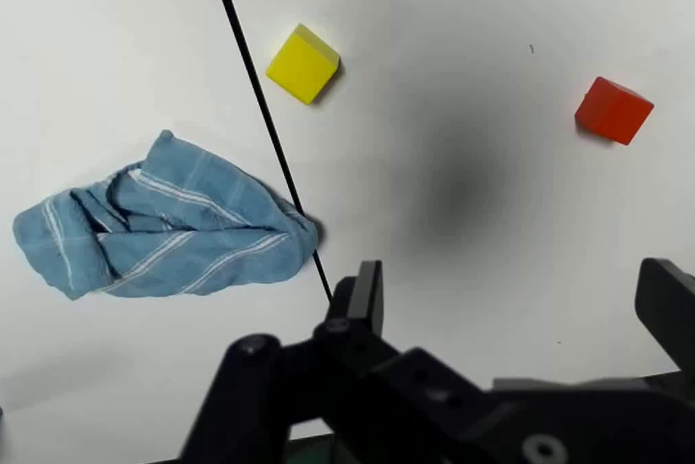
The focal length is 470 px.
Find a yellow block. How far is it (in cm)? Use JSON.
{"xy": [302, 67], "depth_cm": 43.8}
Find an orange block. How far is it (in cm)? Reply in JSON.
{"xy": [612, 114], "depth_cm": 48.8}
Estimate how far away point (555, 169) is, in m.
0.578
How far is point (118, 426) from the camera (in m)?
0.771
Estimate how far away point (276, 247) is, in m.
0.535
